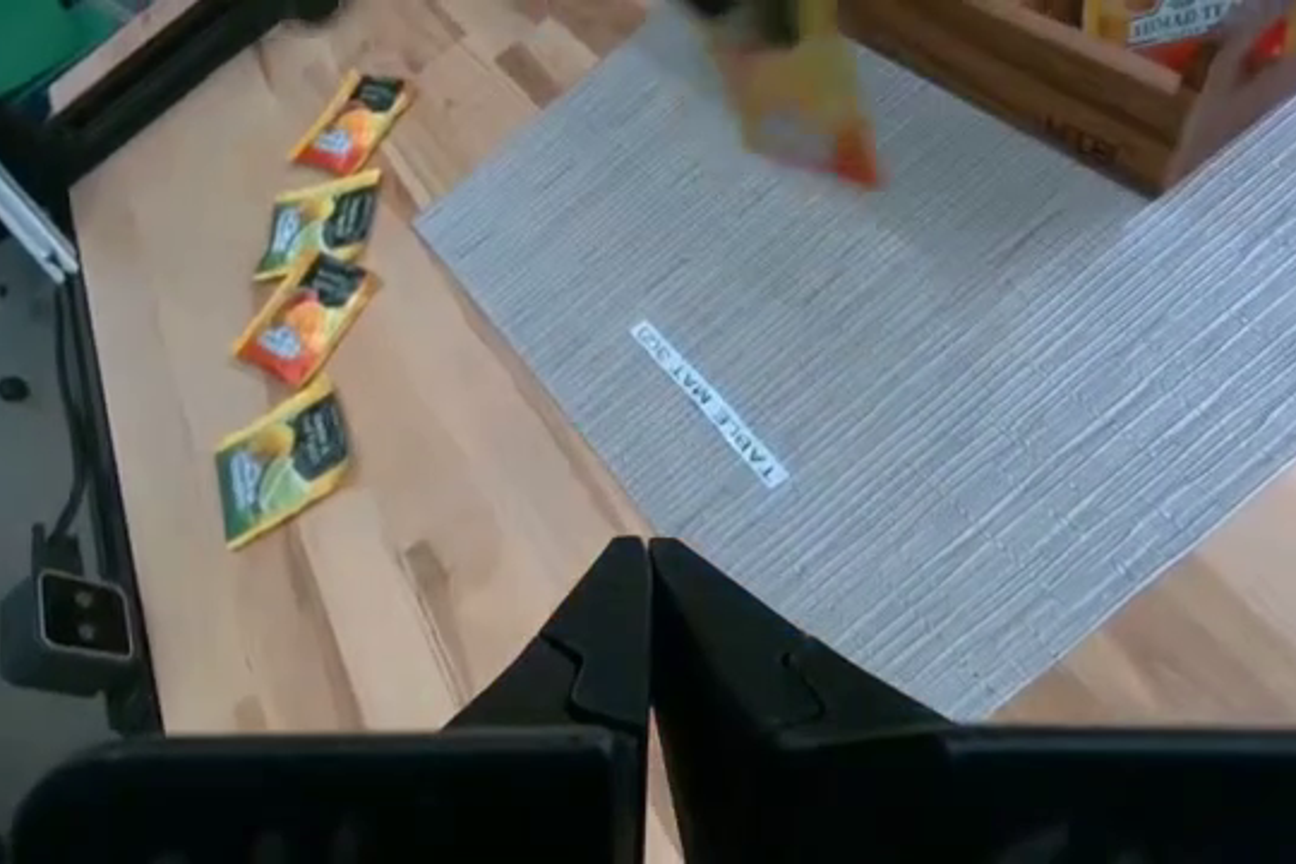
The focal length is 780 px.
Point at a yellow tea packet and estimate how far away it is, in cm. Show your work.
Position in the image: (289, 339)
Opposite edges: (267, 371), (345, 262)
Size in the image = √((345 − 267)² + (371 − 262)²) = 134 px
Actual size ≈ 7.5 cm
Distance = focal length × actual size ÷ size in the image = 780 × 7.5 ÷ 134 = 43.7 cm
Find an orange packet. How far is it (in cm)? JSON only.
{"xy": [342, 140], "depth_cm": 49.5}
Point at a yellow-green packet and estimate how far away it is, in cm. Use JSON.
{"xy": [284, 459], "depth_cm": 39.3}
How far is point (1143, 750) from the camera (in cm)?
3.5
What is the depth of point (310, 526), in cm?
37.0
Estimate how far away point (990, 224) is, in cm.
30.3
